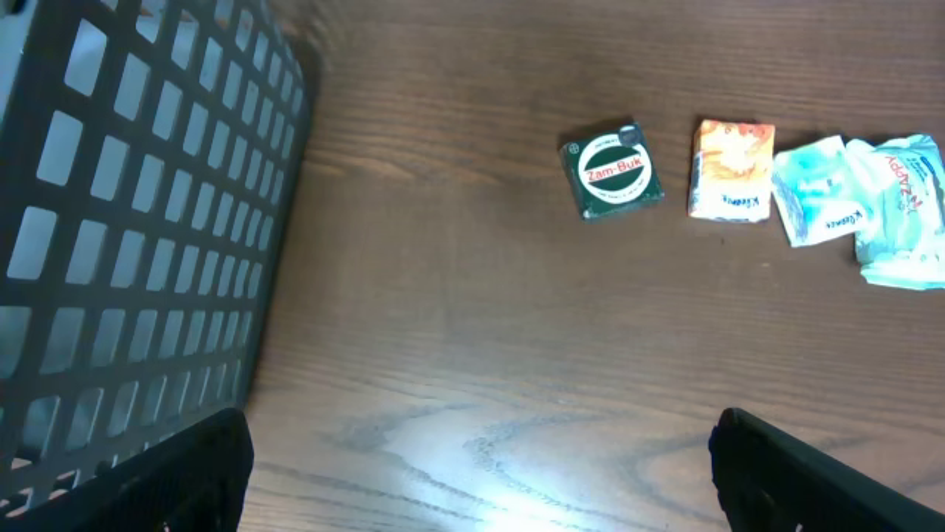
<question>Along the gripper's forward direction, how far do the fingertips have left to the packet at pixel (901,243) (m)?</question>
<answer>0.244 metres</answer>
<question>Which way to the packet at pixel (901,243) from the tool tip, left or right?</question>
<answer>right</answer>
